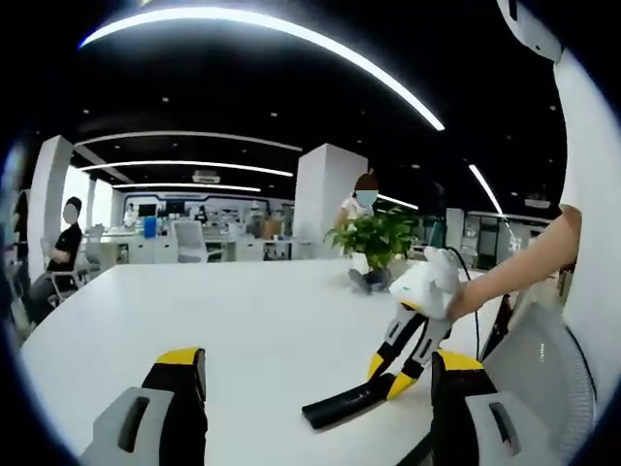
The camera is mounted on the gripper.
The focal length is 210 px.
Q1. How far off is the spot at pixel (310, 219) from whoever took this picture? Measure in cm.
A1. 346.5 centimeters

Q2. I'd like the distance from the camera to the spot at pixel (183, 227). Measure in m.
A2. 1.743 meters

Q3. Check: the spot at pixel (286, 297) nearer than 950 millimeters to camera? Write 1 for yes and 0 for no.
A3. 1

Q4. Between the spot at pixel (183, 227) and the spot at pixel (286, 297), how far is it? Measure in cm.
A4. 174.6 centimeters

